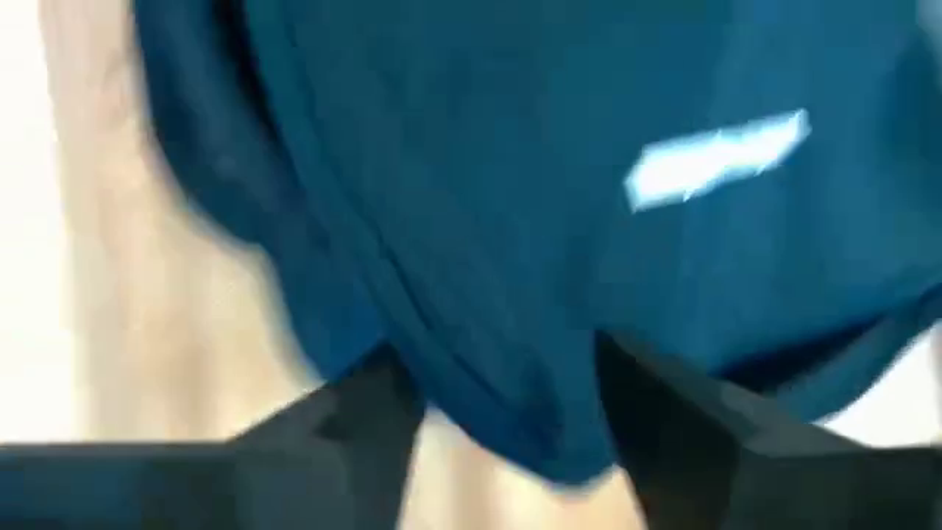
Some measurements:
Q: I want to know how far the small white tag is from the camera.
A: 23.0 cm.
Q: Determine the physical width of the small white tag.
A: 2.6 cm.
